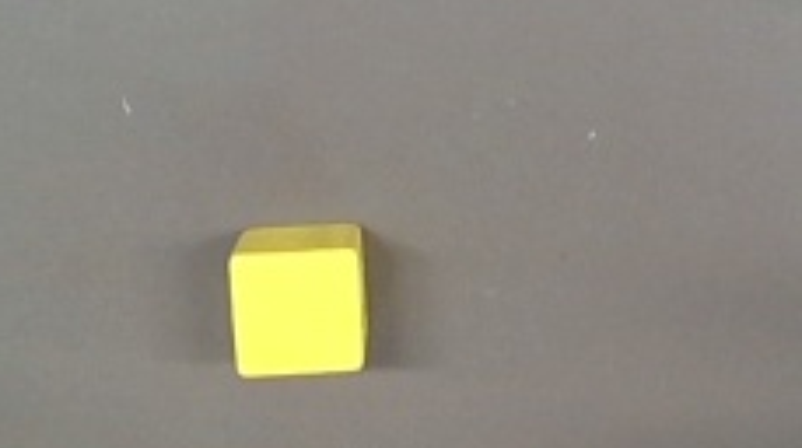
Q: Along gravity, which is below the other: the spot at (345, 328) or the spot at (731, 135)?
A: the spot at (731, 135)
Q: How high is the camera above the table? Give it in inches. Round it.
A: 22in
